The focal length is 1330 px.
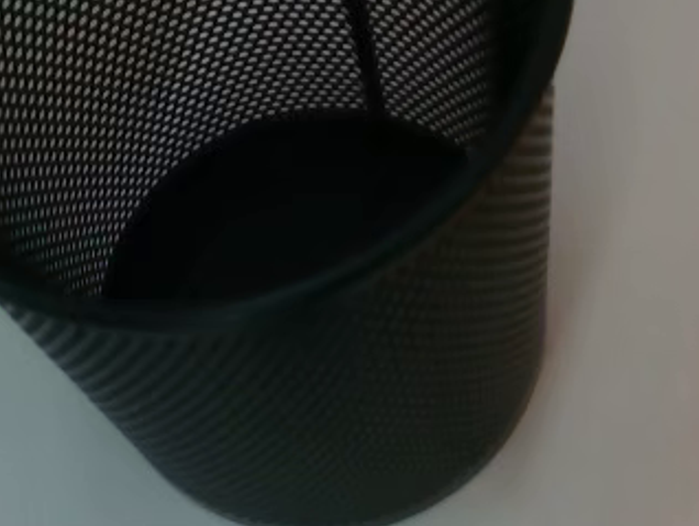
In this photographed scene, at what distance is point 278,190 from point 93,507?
2.67 inches

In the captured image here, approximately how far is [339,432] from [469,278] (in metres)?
0.03

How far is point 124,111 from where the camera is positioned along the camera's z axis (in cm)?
22.5

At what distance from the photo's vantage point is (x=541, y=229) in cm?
18.4

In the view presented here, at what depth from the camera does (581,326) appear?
240mm

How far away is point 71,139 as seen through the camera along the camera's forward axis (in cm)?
21.5

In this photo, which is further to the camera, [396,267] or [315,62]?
[315,62]

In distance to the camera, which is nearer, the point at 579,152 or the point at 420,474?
the point at 420,474

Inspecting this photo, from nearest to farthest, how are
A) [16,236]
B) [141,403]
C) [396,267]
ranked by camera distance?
[396,267] → [141,403] → [16,236]

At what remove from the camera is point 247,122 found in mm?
250

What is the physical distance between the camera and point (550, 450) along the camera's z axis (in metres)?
0.23

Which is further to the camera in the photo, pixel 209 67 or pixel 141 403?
pixel 209 67

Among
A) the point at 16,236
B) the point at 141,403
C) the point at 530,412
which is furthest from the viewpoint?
the point at 530,412

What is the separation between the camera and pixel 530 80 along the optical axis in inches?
5.66

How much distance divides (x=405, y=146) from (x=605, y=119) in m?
0.04

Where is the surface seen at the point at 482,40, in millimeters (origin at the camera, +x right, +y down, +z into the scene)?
(19, -32, 198)

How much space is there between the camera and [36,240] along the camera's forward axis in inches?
8.23

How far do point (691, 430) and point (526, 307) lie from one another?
52 millimetres

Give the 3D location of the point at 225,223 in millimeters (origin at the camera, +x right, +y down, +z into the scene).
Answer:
(-23, -7, 248)

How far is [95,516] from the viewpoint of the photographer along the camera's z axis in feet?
0.77

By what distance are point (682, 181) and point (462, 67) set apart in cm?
5.6

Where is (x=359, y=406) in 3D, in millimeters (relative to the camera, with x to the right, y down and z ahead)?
(1, 19, 173)

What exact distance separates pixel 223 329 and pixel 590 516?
0.11 meters
